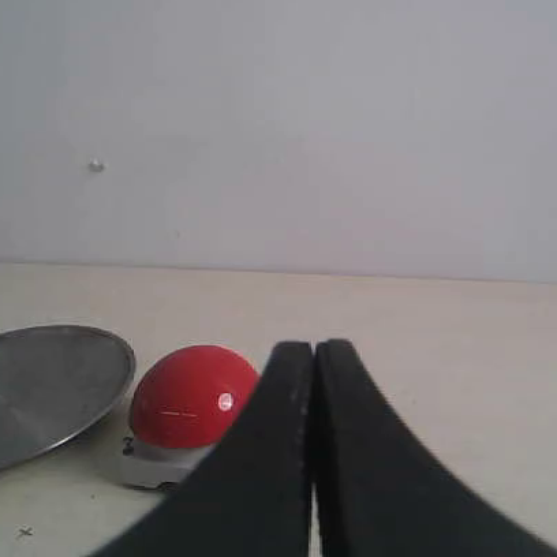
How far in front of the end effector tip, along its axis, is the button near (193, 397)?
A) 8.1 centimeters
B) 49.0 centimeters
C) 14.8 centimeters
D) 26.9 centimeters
D) 26.9 centimeters
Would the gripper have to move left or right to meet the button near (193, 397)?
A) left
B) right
A) left
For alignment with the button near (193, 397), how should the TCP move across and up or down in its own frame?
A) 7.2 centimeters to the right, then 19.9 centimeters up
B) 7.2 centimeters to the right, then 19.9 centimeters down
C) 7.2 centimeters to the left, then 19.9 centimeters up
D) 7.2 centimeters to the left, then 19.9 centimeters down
D) 7.2 centimeters to the left, then 19.9 centimeters down
